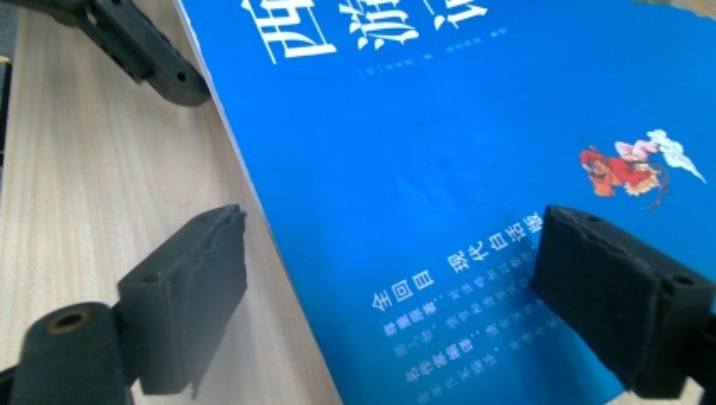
Distance of the spot at (480,152) from the lens (cm)?
Answer: 11.4 cm.
how far is it the book at (471,127) to the bare table at (76,184)
Use cm.
Answer: 15.8 cm.
In terms of depth, which comes first from the camera: the book at (471,127) or the bare table at (76,184)?
Answer: The book.
What's the distance from my viewpoint to the spot at (622,178) (cm)?
Answer: 11.2 cm.
